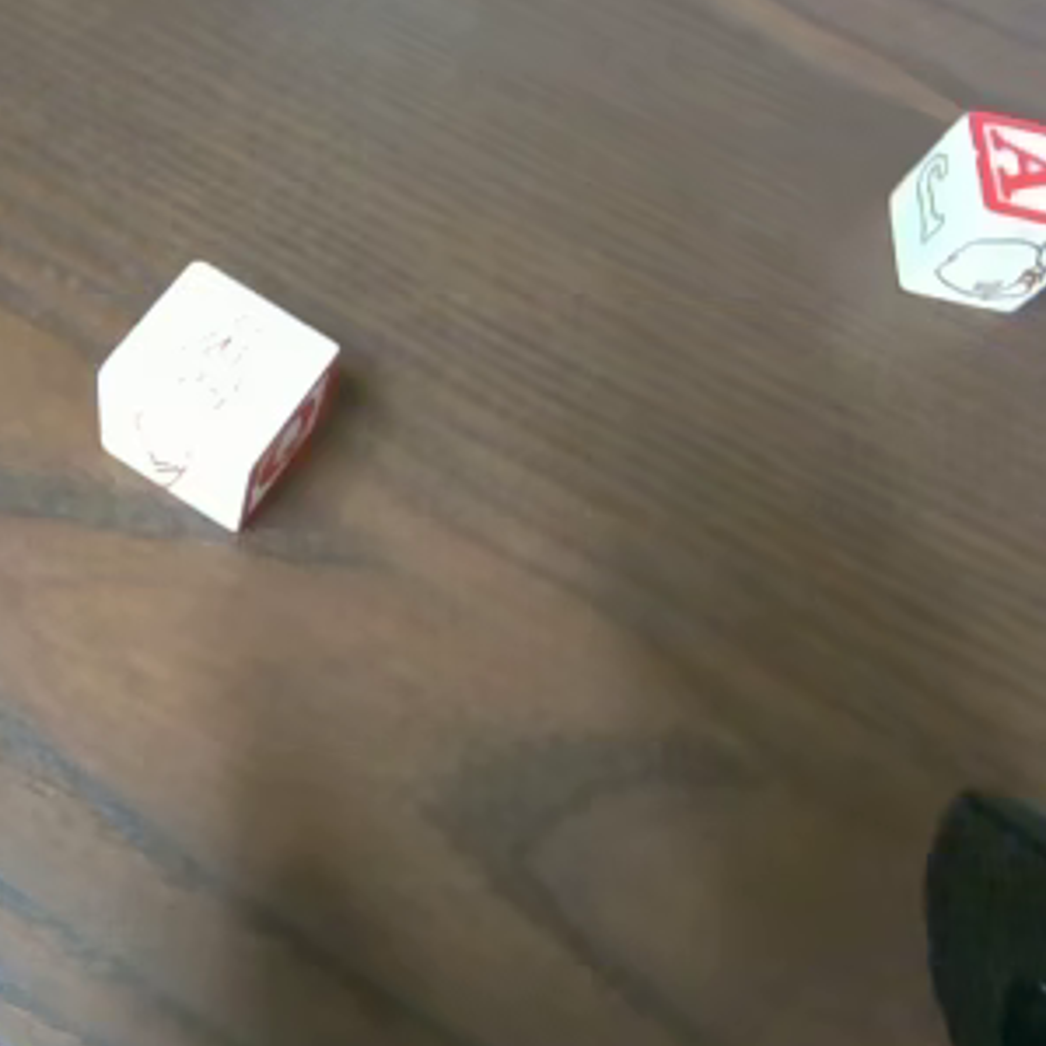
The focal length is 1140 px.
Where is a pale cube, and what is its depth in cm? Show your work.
Position in the image: (1002, 208)
Edges: (981, 307), (1018, 122)
Size in pixels = sqrt((1018 - 981)**2 + (307 - 122)**2) = 189 px
Real size ~ 4.1 cm
Distance = focal length * real size / size in pixels = 1140 * 4.1 / 189 = 24.7 cm
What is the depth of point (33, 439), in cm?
20.9
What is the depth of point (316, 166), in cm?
24.8
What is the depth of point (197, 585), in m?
0.202
